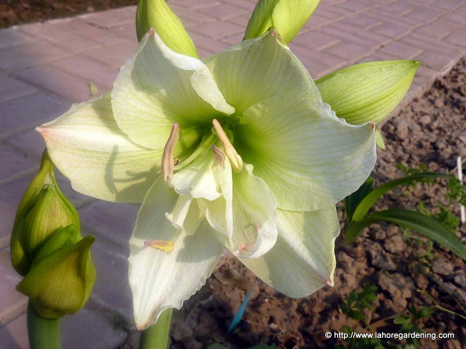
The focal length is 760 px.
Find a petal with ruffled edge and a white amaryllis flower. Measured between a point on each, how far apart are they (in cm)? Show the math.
Petal with ruffled edge: at (166, 266), depth ~ 39.7 cm
White amaryllis flower: at (217, 166), depth ~ 40.4 cm
Difference across the image ~ 5.9 cm
Depth difference = 40.4 - 39.7 = 0.7 cm
Total distance = sqrt(difference across the image**2 + depth difference**2) = sqrt(5.9**2 + 0.7**2) = 5.9 cm
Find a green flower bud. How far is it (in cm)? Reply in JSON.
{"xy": [39, 216], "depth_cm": 36.6}
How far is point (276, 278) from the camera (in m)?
0.404
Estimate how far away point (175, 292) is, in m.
0.397
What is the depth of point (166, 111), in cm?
41.2
